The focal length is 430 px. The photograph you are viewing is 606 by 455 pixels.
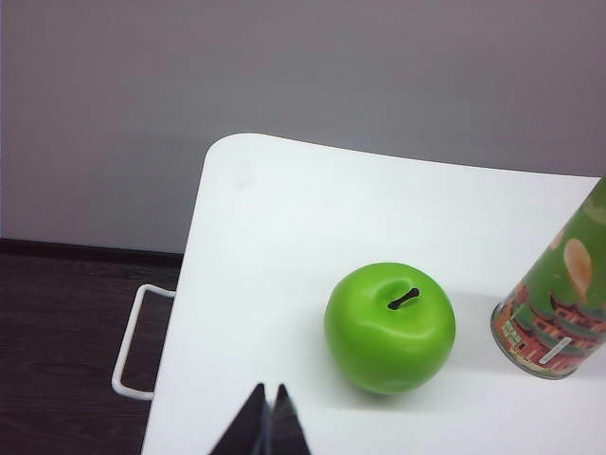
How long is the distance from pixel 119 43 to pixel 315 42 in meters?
0.33

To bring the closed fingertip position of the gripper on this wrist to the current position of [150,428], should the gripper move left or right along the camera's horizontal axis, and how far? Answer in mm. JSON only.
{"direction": "left", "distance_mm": 81}

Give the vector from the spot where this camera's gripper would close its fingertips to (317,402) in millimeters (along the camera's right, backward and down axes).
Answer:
(13, -176, 71)

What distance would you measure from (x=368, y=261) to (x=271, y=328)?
0.343ft

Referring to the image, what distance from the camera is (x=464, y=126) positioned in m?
0.84

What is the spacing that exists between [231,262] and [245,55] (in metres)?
0.51

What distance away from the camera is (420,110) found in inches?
32.07

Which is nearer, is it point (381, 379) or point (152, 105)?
point (381, 379)

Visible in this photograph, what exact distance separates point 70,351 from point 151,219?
0.35 m

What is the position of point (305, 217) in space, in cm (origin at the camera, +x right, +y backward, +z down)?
(-0.5, -38.6, -1.0)

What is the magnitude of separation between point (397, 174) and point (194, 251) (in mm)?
223

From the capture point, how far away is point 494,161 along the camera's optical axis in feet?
2.96

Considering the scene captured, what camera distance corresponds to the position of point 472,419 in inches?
10.93

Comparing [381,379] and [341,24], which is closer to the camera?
[381,379]

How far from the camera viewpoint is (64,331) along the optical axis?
1027 mm

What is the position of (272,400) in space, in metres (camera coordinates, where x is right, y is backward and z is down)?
(-0.024, -0.269, 0.107)

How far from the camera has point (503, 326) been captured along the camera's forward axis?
31.5cm

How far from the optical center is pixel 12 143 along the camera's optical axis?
873 millimetres

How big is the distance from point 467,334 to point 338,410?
11.8cm

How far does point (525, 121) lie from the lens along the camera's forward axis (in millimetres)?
832

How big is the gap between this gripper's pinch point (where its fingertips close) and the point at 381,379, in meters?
0.16

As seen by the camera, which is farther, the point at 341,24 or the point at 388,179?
the point at 341,24

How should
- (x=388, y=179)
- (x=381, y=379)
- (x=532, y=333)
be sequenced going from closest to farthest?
1. (x=381, y=379)
2. (x=532, y=333)
3. (x=388, y=179)

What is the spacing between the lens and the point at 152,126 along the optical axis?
2.771 ft

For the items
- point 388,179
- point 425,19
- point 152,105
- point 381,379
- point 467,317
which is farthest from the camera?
point 152,105

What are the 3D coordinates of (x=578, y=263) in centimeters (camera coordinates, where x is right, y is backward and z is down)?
(15.4, -24.9, 2.0)

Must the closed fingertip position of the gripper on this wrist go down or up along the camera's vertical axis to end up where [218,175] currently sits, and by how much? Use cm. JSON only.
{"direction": "up", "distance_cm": 8.8}
